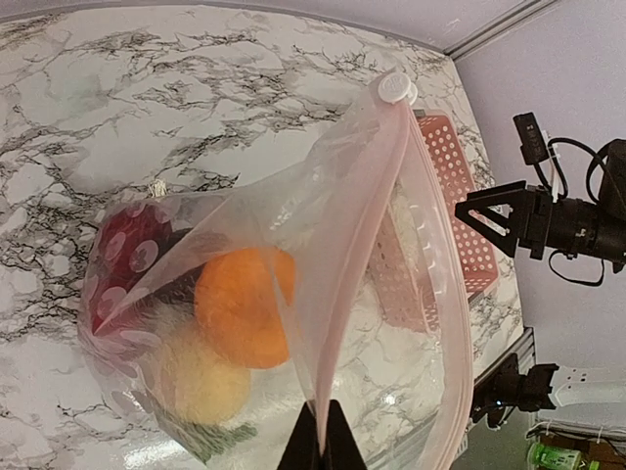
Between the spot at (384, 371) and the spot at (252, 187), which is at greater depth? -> the spot at (384, 371)
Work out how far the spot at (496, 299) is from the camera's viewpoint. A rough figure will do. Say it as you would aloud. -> twenty-five inches
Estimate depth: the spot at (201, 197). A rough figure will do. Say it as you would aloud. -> thirteen inches
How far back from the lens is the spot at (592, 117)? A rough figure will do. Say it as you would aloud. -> nineteen inches
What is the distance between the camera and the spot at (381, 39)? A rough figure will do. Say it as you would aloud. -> twenty-two inches
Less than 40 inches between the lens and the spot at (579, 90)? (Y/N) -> Y
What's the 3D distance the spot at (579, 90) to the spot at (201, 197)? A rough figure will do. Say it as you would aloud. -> twenty-nine inches
